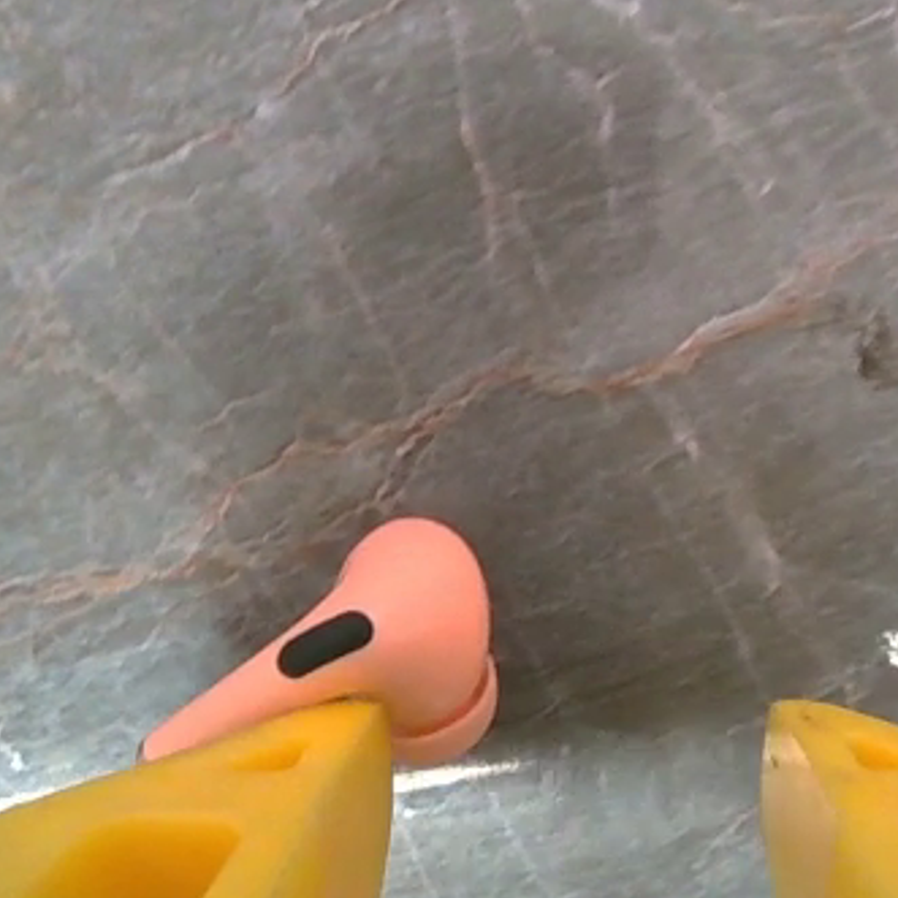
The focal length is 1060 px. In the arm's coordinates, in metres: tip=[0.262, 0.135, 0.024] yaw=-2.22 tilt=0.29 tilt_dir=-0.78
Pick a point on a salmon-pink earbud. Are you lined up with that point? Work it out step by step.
Salmon-pink earbud: at (397, 636)
Going straight down, the gripper lands at: (574, 684)
Gap right in the image ≈ -0.016 m
Gap up in the image ≈ 0.011 m
Image right, in the arm's axes = (cos(yaw), sin(yaw)) = (cos(-2.22), sin(-2.22)) = (-0.605, -0.797)
Image up, in the arm's axes = (-sin(yaw), cos(yaw)) = (0.797, -0.605)
Move = gap right × image right + gap up × image up = -0.016 × (-0.605, -0.797) + 0.011 × (0.797, -0.605) = (0.018, 0.006) m
New position = tip + move = (0.262, 0.135) + (0.018, 0.006) = (0.280, 0.141) m
Length of the move = √(0.018² + 0.006²) = 0.019 m
Lined up (within 0.02 m)? 0.019 < 0.02, so yes
